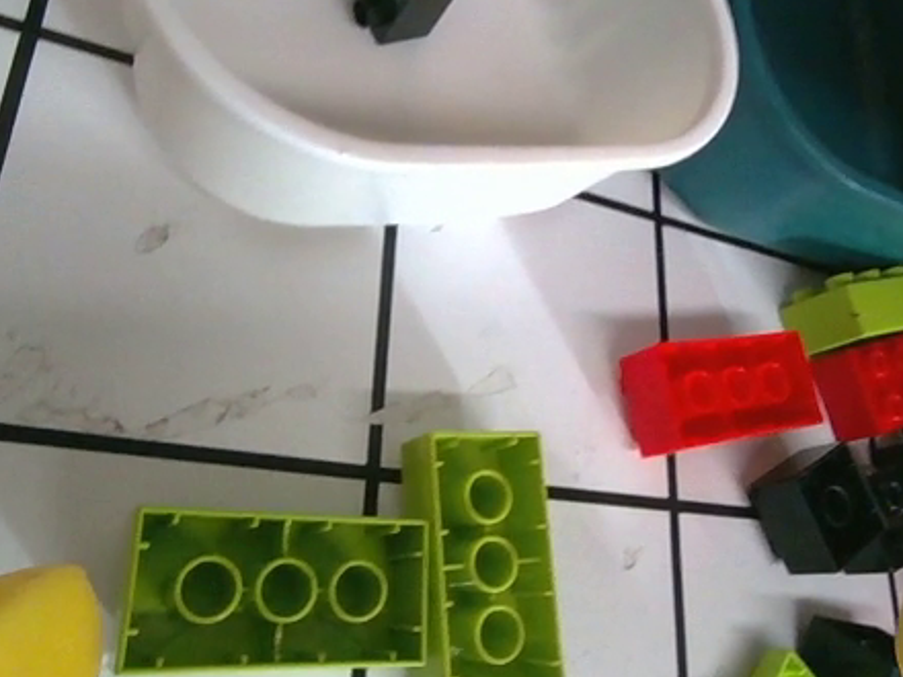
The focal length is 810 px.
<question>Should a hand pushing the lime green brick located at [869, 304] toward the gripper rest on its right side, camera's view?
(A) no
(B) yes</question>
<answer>B</answer>
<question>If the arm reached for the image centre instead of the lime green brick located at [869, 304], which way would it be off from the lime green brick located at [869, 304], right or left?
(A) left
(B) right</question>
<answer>A</answer>
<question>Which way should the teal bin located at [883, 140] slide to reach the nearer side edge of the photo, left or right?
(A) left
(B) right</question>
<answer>B</answer>
